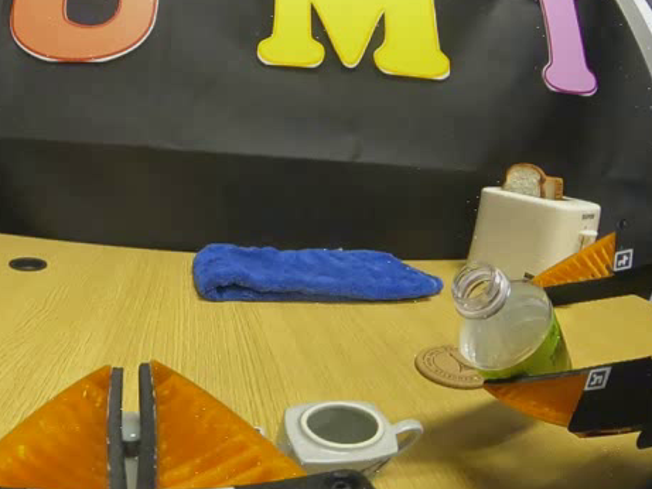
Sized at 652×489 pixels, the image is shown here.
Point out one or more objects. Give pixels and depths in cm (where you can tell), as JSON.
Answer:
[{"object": "folded blue cloth", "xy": [310, 274], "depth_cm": 59.3}, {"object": "white toaster", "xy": [525, 228]}, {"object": "small white ceramic teapot", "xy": [345, 431], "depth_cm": 23.9}, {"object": "round brown coaster", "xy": [440, 368], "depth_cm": 41.8}]

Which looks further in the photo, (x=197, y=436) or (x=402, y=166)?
(x=402, y=166)

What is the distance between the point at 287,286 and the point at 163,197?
0.920 ft

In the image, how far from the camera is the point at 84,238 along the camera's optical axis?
0.670m

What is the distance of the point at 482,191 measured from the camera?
72.0cm

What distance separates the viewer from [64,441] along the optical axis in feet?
0.303

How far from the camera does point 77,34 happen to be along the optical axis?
23.12 inches

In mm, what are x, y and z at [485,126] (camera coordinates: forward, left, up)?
(763, -306, 215)

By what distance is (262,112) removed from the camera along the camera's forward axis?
2.242 feet

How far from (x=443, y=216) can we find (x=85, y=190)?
620 millimetres

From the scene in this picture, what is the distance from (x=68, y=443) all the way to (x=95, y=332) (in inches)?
13.22

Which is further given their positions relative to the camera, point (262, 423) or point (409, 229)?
point (409, 229)

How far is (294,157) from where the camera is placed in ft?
2.307

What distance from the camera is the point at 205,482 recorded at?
0.089 m

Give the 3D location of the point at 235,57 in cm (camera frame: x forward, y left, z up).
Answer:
(66.0, 12.7, 33.9)

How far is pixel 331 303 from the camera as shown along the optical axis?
1.912 feet

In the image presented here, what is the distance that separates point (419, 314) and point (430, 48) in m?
0.492

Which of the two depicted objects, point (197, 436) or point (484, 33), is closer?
point (197, 436)
